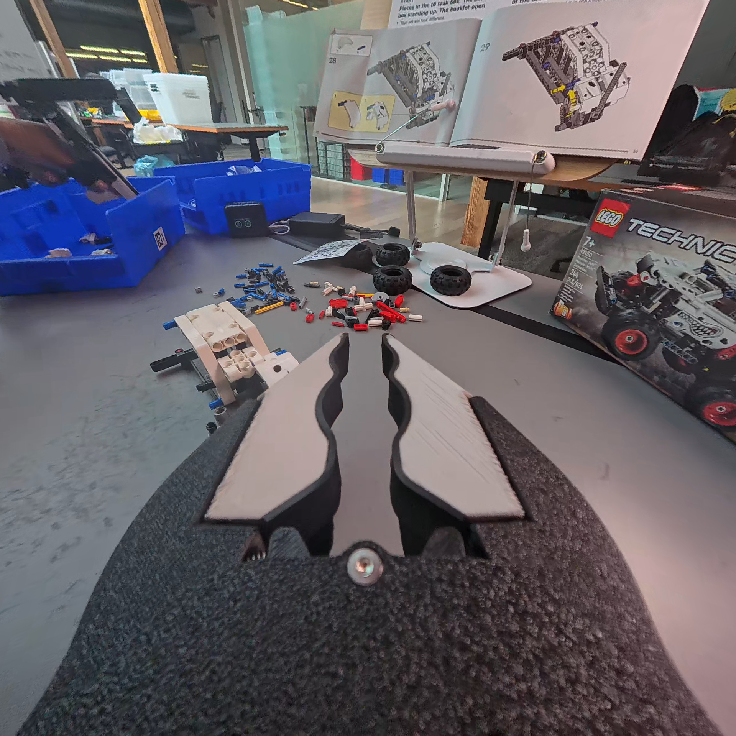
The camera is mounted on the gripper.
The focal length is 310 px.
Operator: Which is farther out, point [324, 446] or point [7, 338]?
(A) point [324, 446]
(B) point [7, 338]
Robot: B
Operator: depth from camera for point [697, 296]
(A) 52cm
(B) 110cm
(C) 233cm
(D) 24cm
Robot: D
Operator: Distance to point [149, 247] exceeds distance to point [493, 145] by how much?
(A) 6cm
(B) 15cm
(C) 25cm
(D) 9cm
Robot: B
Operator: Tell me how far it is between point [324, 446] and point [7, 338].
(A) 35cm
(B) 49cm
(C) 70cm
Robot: B
